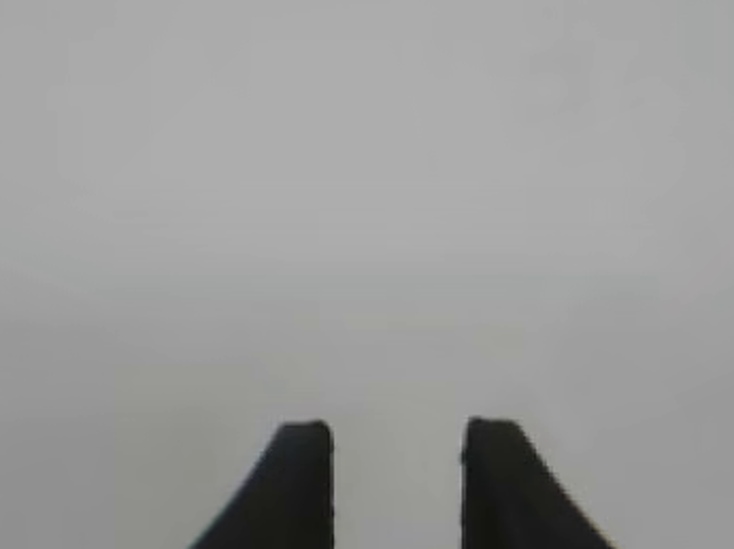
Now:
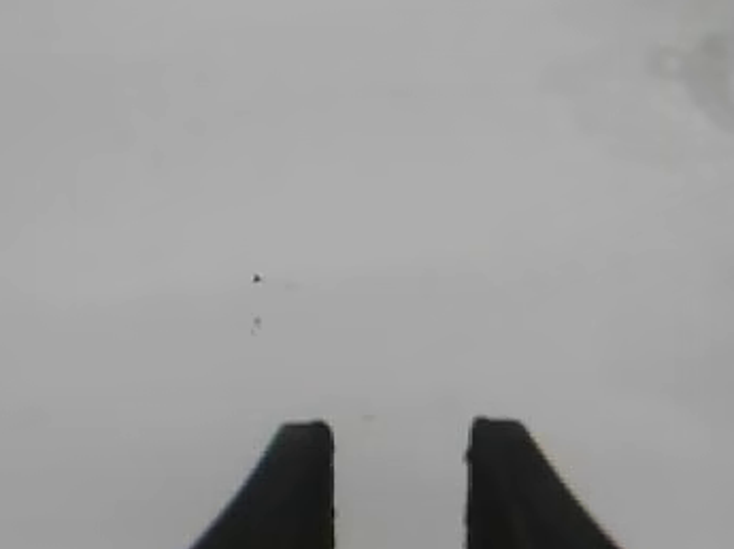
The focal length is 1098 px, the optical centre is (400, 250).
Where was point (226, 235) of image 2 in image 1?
out of view
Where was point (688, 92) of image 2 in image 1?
out of view
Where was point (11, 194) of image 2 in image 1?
out of view
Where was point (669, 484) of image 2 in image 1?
out of view
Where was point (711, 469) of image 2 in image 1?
out of view
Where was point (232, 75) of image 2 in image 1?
out of view
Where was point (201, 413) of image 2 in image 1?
out of view
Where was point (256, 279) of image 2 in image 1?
out of view
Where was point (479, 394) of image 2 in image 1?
out of view
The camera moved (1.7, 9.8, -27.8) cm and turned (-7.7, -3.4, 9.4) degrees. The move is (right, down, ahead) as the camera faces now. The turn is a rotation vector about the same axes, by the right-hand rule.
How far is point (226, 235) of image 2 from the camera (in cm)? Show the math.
Same point in image 1: out of view, so can't triangulate
Estimated depth ≈ 44.0 cm
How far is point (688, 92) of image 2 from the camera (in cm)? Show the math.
Same point in image 1: out of view, so can't triangulate
Estimated depth ≈ 44.9 cm
